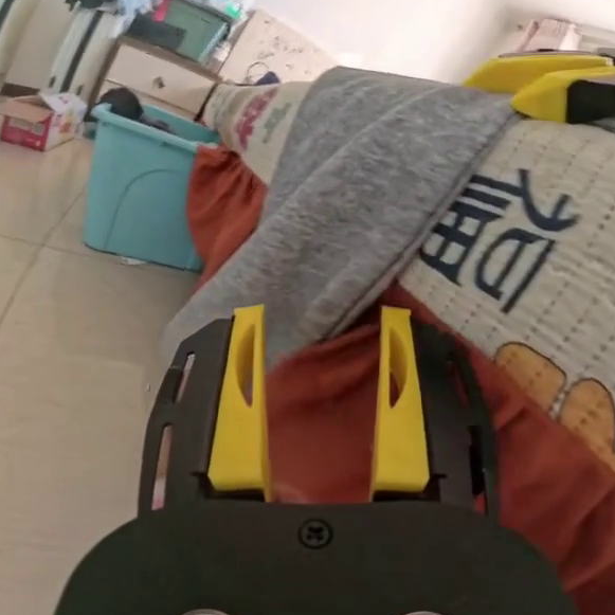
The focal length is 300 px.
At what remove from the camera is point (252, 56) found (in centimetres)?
163.3

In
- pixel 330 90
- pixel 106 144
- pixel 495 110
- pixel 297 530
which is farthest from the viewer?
pixel 106 144

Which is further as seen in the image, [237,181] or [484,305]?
[237,181]

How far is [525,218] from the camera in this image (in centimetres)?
11.8

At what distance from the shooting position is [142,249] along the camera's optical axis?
64.2 cm

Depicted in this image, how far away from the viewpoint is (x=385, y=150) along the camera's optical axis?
0.165m

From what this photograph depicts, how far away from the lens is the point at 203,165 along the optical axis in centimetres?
55.0

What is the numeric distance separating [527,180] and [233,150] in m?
0.584

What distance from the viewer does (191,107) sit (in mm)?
1324

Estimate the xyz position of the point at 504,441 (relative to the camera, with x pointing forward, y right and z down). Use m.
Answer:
(0.108, 0.088, 0.061)

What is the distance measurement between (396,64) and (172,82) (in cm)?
203.0

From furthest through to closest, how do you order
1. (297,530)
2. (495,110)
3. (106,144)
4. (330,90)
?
(106,144) → (330,90) → (495,110) → (297,530)

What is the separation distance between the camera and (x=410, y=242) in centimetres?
16.6

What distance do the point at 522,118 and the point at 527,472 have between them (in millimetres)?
187

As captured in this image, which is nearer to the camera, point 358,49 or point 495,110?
point 495,110

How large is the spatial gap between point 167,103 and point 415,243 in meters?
1.709

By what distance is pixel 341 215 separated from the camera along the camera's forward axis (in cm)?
19.1

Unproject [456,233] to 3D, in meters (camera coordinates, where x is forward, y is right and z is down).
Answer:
(0.150, 0.083, -0.041)

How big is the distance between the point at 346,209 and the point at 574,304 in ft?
0.469

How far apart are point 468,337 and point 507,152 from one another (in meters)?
0.105

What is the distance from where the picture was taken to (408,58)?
206.8cm

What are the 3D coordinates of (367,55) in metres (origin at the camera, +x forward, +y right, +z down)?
(1.958, 0.490, -2.147)

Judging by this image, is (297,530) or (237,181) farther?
(237,181)
